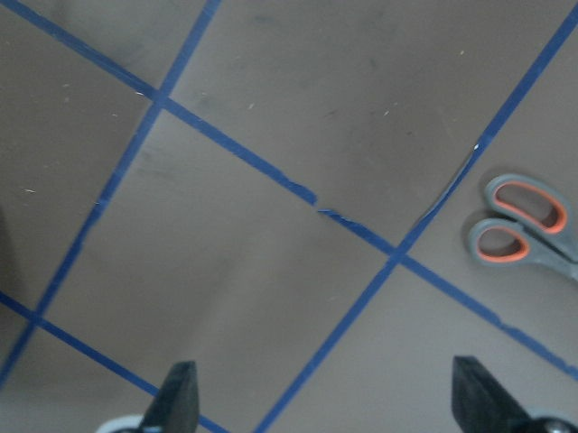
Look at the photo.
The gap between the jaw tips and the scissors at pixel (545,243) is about 26.7 centimeters.
